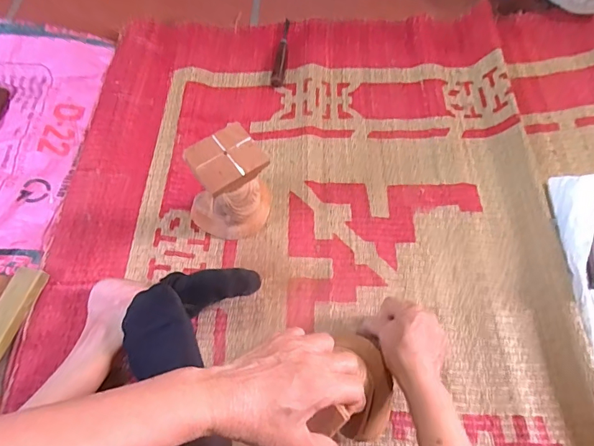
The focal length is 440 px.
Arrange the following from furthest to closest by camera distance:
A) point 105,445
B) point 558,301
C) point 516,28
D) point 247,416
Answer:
1. point 516,28
2. point 558,301
3. point 247,416
4. point 105,445

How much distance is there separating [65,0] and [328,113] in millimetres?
572

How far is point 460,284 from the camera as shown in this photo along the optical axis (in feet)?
1.96

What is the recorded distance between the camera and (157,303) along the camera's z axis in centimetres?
49.2

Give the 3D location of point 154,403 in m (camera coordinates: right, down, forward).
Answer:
(-0.095, 0.120, 0.292)

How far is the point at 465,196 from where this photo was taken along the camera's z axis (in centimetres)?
65.7

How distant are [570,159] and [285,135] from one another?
1.465 feet

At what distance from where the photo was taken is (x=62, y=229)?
0.65 meters

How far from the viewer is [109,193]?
0.67 m

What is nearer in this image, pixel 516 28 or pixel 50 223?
pixel 50 223

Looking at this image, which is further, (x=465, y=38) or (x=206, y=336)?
(x=465, y=38)

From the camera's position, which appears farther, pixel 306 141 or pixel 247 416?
pixel 306 141

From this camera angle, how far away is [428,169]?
685mm

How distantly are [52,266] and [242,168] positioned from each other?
333mm

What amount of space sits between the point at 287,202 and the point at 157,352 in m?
0.28

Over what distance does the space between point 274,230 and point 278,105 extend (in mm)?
243

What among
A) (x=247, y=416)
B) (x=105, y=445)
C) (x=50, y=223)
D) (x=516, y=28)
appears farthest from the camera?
(x=516, y=28)

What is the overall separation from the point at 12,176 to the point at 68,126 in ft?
0.38

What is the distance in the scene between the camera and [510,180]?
65.8 centimetres

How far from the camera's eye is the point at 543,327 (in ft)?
1.84

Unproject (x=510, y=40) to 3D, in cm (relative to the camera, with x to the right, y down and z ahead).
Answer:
(39.3, -33.5, 80.5)

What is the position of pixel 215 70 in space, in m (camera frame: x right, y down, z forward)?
(-0.149, -0.278, 0.800)

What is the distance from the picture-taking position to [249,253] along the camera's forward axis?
0.63 metres
